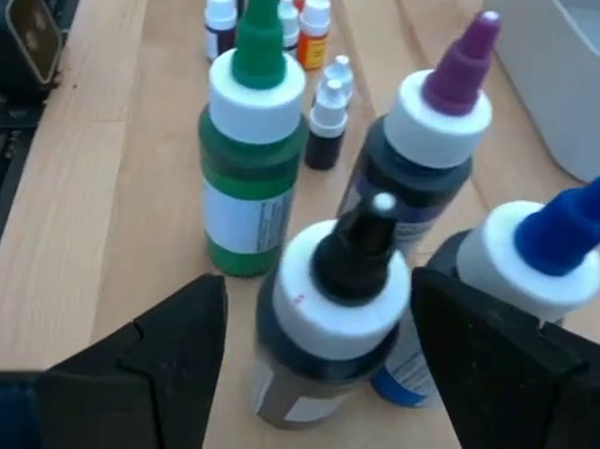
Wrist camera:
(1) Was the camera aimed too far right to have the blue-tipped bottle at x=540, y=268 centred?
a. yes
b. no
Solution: b
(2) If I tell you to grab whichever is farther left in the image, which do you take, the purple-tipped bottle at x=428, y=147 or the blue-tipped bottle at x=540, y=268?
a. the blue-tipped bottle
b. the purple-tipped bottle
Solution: b
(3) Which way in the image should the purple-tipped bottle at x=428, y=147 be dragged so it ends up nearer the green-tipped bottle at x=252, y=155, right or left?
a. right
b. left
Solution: b
